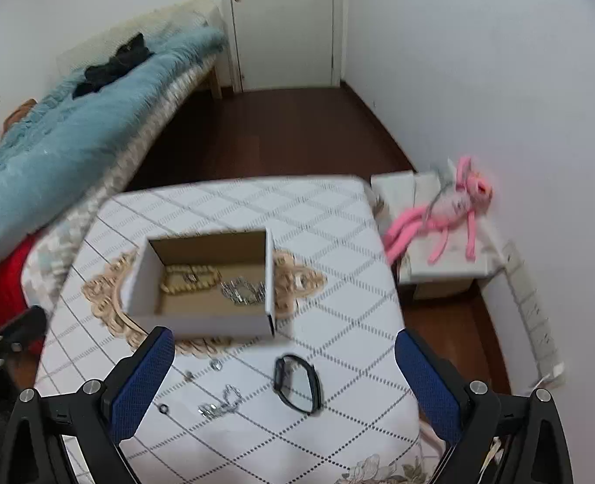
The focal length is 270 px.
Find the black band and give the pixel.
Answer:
(297, 381)

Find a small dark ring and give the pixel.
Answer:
[163,409]

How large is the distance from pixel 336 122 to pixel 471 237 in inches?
48.14

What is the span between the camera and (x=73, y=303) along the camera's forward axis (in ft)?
1.09

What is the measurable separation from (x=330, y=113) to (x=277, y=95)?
1.768 feet

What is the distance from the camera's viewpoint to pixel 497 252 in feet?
2.09

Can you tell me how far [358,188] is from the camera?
19.59 inches

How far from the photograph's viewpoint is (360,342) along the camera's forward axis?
314mm

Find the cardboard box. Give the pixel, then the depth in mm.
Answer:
(199,321), 271 mm

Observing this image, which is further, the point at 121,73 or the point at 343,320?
the point at 121,73

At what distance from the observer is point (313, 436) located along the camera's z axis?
241 millimetres

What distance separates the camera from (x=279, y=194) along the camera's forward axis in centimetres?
48.6

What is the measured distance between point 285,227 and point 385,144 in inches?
49.84

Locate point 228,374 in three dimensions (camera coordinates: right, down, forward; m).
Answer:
(-0.081, 0.158, 0.287)

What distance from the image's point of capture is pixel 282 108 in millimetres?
1761

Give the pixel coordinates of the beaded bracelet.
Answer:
[188, 284]

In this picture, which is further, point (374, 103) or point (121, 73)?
point (374, 103)

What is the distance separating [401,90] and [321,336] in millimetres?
1282

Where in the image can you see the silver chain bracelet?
(243, 291)

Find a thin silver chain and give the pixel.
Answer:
[224,406]

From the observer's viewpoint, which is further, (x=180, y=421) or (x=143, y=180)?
(x=143, y=180)

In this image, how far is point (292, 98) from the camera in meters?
1.89

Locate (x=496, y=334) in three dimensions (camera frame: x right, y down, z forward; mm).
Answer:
(635, 280, 639)
